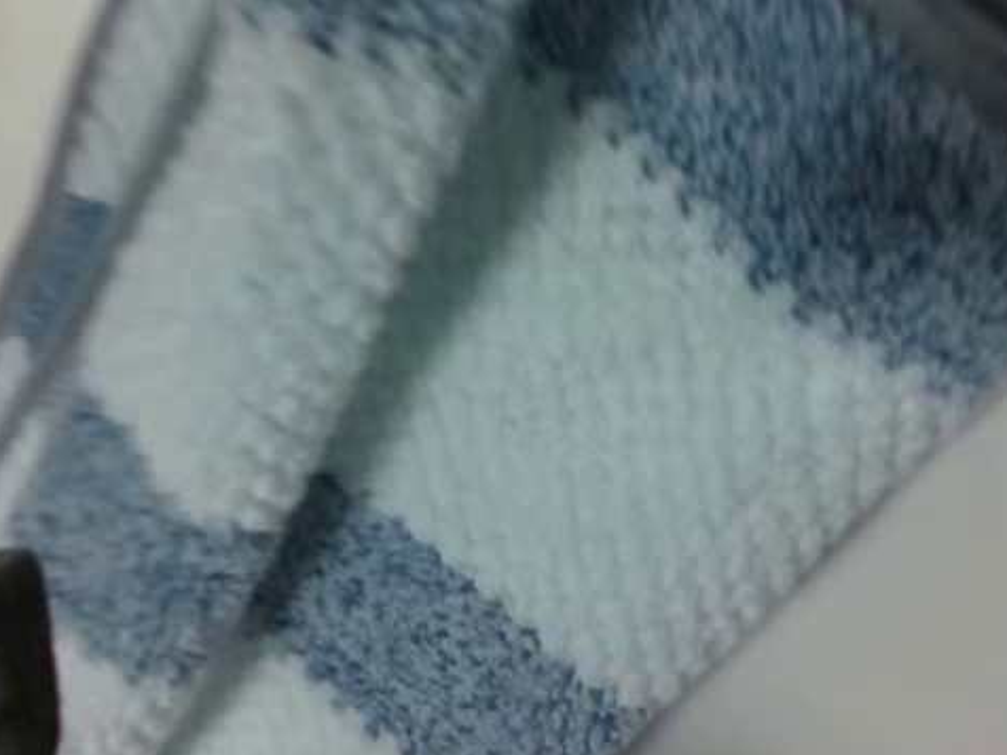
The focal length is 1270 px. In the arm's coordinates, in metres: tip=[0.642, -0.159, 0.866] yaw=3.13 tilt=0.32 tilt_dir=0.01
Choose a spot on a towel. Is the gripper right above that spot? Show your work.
Towel: at (553, 206)
Where the gripper would land: (709, 275)
Offset right in the image ≈ -0.027 m
Offset up in the image ≈ 0.009 m
Image right, in the arm's axes = (cos(yaw), sin(yaw)) = (cos(3.13), sin(3.13)) = (-1.000, 0.012)
Image up, in the arm's axes = (-sin(yaw), cos(yaw)) = (-0.012, -1.000)
Move = offset right × image right + offset up × image up = -0.027 × (-1.000, 0.012) + 0.009 × (-0.012, -1.000) = (0.027, -0.009) m
Goal = tip + move = (0.642, -0.159) + (0.027, -0.009) = (0.669, -0.168) m
Length of the move = √(0.027² + (-0.009)²) = 0.028 m
Lined up (within 0.02 m)? 0.028 ≥ 0.02, so no
